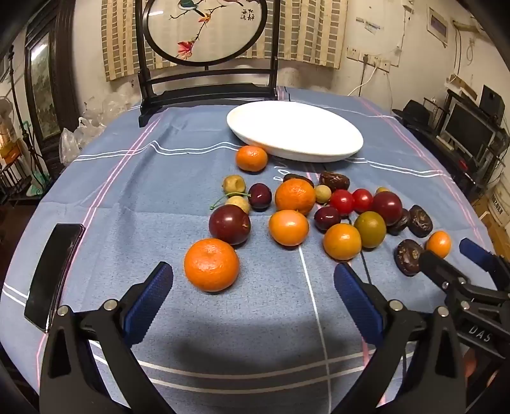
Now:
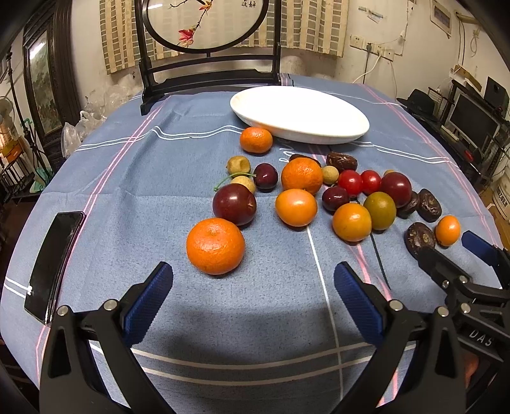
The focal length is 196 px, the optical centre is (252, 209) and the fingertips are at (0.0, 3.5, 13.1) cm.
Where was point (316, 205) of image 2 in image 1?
[307, 225]
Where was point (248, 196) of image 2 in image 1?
[243, 217]
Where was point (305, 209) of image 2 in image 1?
[297, 230]
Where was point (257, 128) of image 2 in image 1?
[252, 146]
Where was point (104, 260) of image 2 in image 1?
[104, 274]
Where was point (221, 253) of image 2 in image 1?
[217, 273]
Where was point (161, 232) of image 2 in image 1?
[160, 249]
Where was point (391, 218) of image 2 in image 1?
[381, 236]
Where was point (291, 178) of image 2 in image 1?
[285, 199]
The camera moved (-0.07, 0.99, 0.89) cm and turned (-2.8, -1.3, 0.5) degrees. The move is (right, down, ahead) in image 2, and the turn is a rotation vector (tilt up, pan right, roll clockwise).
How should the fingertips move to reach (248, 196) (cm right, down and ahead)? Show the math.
Same point in image 1: (243, 217)
Lens distortion: small
Corrected for the turn = (243, 217) rotated by (2.8, 1.3, -0.5) degrees = (247, 207)
Shift in y = 207 - 196 = 11 px
Pixels from centre = 207 - 209 = -2 px
Depth = (focal length * move down - pixels from centre * move ahead) / shift = (196 * 0.99 - (-2) * 0.89) / 11 = (194.04 - (-1.78)) / 11 = 195.82 / 11 = 17.8 cm
Right of the camera = (x - centre x) * depth / focal length = (248 - 252) * 17.8 / 196 = -0.4 cm
Down from the camera = (y - centre y) * depth / focal length = (196 - 209) * 17.8 / 196 = -1.2 cm
From the fingertips = (right, down, depth) - fingertips = (-0.4, -1.2, 17.8) - (0.0, 3.5, 13.1) = (-0.4, -4.7, 4.7) cm
If I closed now, would that point be between the fingertips? no
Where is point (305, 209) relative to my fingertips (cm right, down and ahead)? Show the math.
Same point in image 1: (297, 230)
Lens distortion: small
Corrected for the turn = (297, 230) rotated by (2.8, 1.3, -0.5) degrees = (302, 220)
Shift in y = 220 - 209 = 11 px
Pixels from centre = 220 - 209 = 11 px
Depth = (focal length * move down - pixels from centre * move ahead) / shift = (196 * 0.99 - 11 * 0.89) / 11 = (194.04 - 9.79) / 11 = 184.25 / 11 = 16.8 cm
Right of the camera = (x - centre x) * depth / focal length = (305 - 252) * 16.8 / 196 = 4.5 cm
Down from the camera = (y - centre y) * depth / focal length = (209 - 209) * 16.8 / 196 = 0.0 cm
From the fingertips = (right, down, depth) - fingertips = (4.5, 0.0, 16.8) - (0.0, 3.5, 13.1) = (4.5, -3.5, 3.7) cm
If I closed now, would that point be between the fingertips? no
